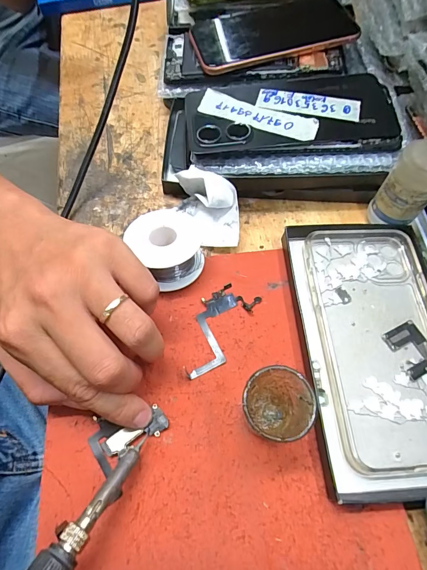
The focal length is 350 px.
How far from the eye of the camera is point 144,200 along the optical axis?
0.978 ft

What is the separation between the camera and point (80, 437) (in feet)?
0.70

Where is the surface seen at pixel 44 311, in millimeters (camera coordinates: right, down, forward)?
(-84, 13, 172)

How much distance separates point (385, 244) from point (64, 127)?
305 mm

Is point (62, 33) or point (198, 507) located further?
point (62, 33)

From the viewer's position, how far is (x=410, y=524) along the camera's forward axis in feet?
0.66

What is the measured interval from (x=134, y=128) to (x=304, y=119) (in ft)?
0.52

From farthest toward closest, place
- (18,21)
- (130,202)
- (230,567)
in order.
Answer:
(18,21), (130,202), (230,567)

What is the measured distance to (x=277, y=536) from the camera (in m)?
0.19

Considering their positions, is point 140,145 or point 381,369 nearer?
point 381,369

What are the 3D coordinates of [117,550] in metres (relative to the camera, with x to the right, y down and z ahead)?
(-0.052, 0.144, 0.188)

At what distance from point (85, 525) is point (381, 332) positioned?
20.8 centimetres

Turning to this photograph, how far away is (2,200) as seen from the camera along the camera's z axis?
0.723 feet

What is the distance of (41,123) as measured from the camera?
0.65 metres

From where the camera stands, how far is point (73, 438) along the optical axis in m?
0.21

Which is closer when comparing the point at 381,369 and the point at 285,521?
the point at 285,521

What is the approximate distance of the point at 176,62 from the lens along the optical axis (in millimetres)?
330

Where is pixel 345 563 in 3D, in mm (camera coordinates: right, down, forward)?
(70, 148, 187)

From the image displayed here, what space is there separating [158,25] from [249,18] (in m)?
0.12

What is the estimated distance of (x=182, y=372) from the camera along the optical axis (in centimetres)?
23.1

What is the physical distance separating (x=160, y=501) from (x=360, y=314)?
174mm

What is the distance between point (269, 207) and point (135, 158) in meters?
0.13

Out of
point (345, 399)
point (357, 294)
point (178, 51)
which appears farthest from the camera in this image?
point (178, 51)
